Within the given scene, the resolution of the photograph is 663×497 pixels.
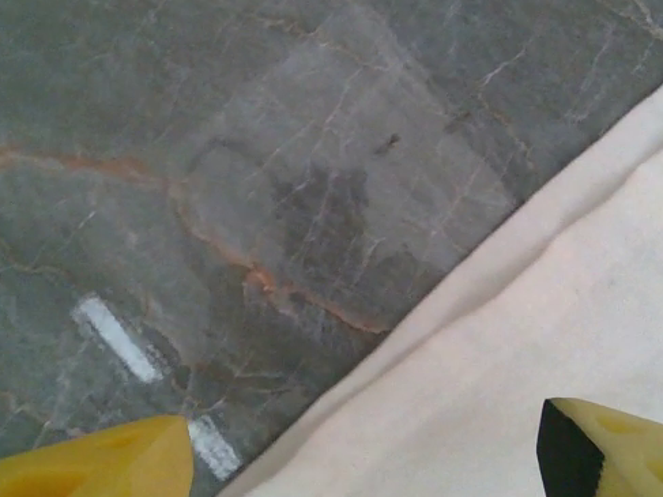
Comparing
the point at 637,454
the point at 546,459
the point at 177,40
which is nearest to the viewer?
the point at 637,454

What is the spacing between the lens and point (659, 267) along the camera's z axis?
0.538 ft

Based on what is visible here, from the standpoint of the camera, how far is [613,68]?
15.9 centimetres

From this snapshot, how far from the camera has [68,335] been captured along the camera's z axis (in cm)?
16.3

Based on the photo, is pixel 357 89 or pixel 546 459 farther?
pixel 357 89

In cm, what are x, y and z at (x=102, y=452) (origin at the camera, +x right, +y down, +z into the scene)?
(-3.3, 2.9, 7.9)

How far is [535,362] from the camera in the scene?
6.53 inches

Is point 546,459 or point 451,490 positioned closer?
point 546,459

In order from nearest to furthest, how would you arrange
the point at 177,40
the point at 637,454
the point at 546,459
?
the point at 637,454, the point at 546,459, the point at 177,40

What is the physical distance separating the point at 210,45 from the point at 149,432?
114mm

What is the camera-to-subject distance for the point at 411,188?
16.1cm

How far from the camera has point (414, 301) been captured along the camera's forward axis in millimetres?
164

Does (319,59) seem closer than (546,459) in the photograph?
No

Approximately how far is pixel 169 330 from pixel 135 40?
8.6cm

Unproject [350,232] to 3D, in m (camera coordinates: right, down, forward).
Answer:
(0.006, -0.005, 0.162)

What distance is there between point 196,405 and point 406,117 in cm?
10.7

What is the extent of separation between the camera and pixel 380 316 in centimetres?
16.4

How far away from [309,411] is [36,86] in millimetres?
126

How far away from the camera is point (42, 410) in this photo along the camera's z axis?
164 mm

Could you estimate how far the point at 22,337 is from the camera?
0.534 feet

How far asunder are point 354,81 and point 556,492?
119 mm

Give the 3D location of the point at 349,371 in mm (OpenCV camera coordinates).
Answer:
(6, 37, 165)

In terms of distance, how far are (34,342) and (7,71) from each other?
0.079 m
